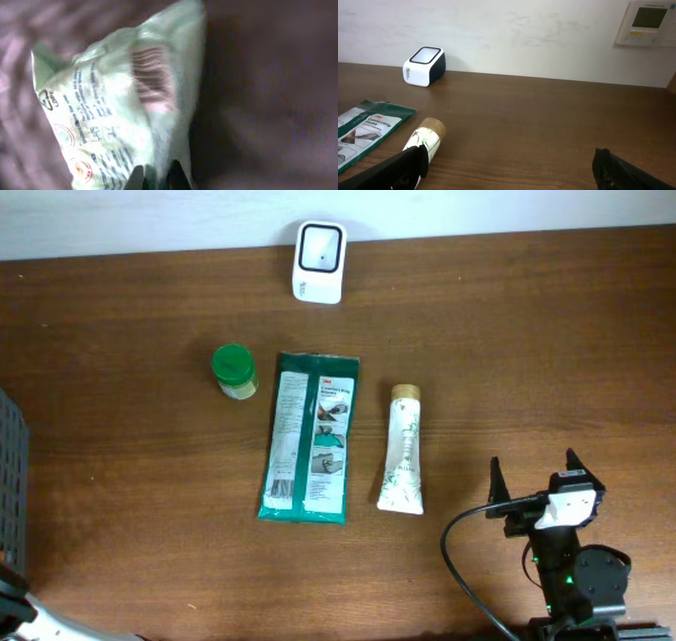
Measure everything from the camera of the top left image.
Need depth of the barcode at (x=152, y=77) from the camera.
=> Roughly 10.8 centimeters.
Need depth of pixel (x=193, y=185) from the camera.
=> Roughly 12.3 centimeters.
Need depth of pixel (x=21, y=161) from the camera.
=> Roughly 14.3 centimeters.
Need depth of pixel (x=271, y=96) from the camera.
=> Roughly 10.8 centimeters.
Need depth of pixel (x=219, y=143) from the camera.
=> Roughly 11.7 centimeters.
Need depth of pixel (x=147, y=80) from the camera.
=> Roughly 10.9 centimeters.
